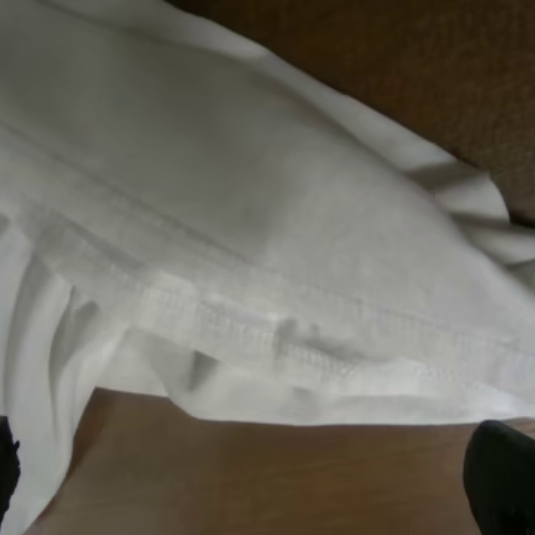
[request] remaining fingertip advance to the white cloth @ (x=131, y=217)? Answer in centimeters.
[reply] 9.9 centimeters
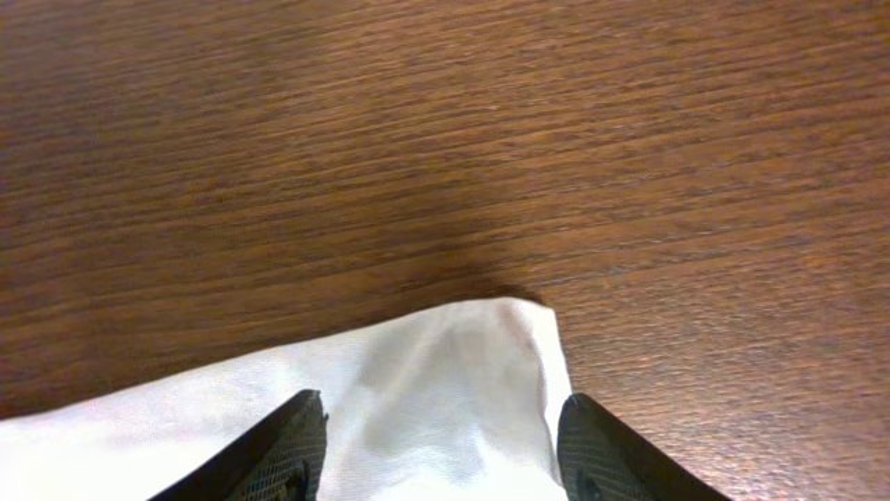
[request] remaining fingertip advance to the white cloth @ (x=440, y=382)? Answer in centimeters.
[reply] 1.7 centimeters
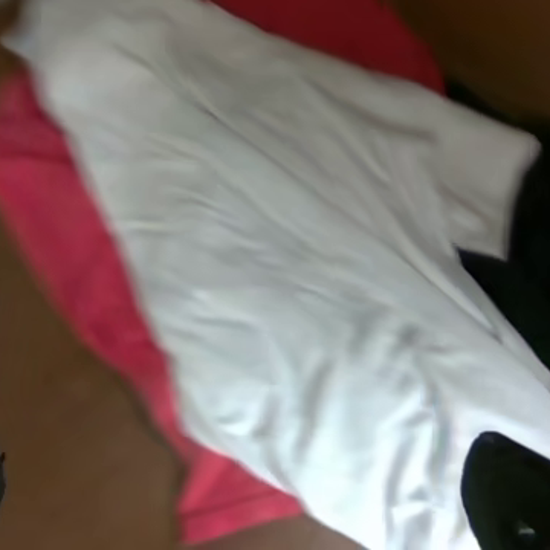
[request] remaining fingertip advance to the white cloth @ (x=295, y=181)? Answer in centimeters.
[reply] 25.3 centimeters
